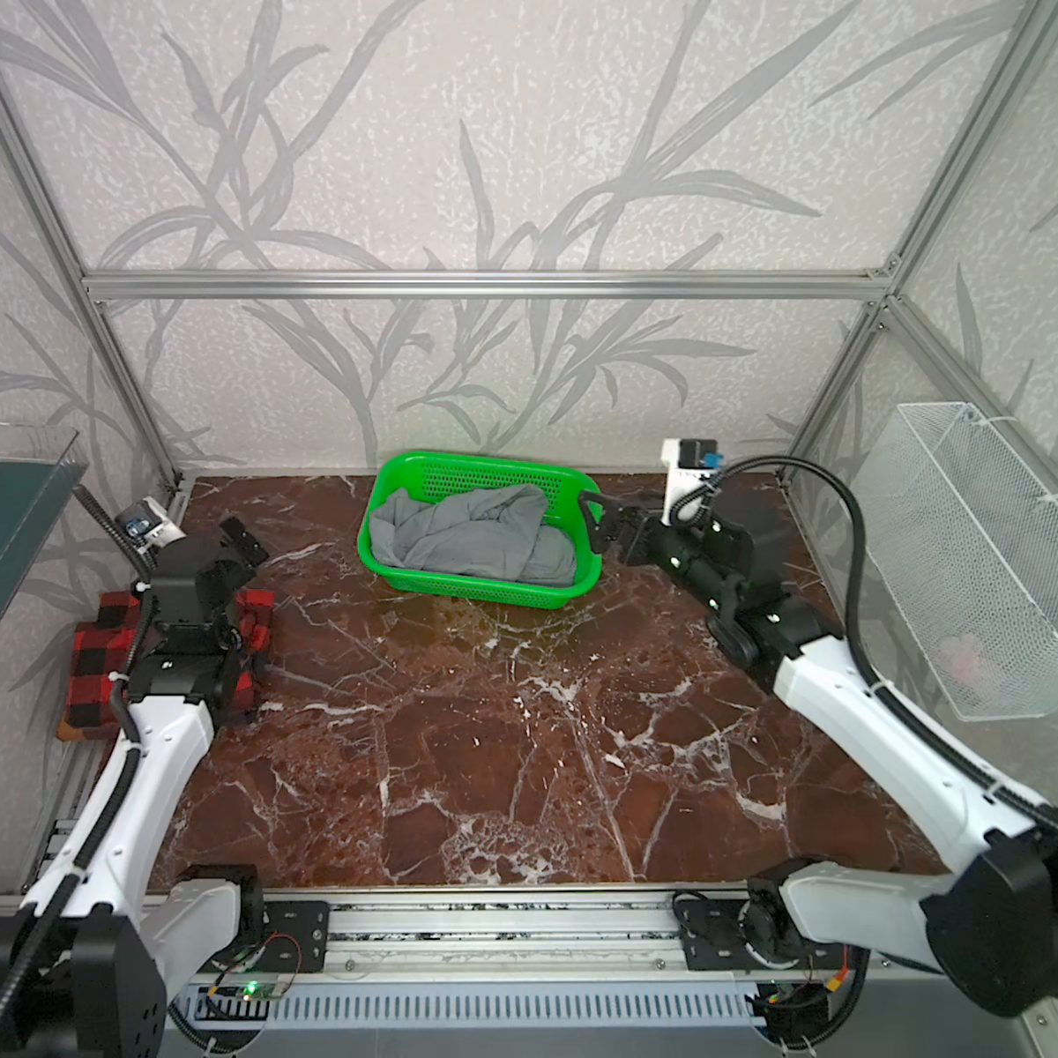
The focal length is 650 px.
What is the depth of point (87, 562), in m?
1.032
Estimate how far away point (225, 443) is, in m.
1.243
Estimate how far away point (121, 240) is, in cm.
93.9
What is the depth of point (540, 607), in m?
1.038
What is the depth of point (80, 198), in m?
0.887
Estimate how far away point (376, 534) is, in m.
1.019
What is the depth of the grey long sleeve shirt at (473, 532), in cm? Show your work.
Edge pixels: (473, 487), (473, 577)
Real span ≈ 15.3 cm
Span in the image = 577 - 487 = 90 px
Depth = focal length · real span / span in the image = 650 · 15.3 / 90 = 110.5 cm
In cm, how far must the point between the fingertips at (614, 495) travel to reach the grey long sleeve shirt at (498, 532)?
33.7
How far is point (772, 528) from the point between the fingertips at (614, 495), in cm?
23.2
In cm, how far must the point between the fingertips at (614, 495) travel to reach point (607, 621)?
33.2
